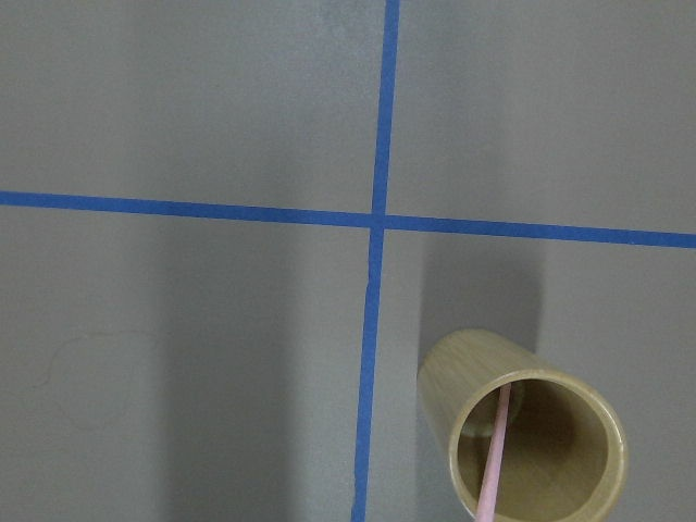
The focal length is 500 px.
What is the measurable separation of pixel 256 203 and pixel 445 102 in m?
0.152

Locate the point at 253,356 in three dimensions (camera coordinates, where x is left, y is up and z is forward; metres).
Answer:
(0.068, -0.069, 0.357)

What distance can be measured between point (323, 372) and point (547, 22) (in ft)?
0.964

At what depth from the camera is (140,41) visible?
1.167 feet

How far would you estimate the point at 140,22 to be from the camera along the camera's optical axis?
35.6cm

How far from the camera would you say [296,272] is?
0.356 m

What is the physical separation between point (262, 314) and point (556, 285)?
0.685 ft

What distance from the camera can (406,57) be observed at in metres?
0.355

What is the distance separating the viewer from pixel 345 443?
35.7 cm

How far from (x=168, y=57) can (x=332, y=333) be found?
22.8 cm

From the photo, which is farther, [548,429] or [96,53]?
[96,53]

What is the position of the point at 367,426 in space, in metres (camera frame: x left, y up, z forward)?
(-0.013, -0.119, 0.357)

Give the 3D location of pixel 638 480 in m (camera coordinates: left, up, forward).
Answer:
(-0.206, -0.157, 0.356)

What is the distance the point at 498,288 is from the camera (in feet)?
1.167

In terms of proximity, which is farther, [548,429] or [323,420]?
[323,420]

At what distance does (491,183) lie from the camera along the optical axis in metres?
0.355

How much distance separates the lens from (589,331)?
35.5 cm

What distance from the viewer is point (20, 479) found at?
14.12 inches

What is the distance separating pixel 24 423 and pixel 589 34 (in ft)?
1.601

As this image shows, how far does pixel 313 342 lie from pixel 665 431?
257 millimetres
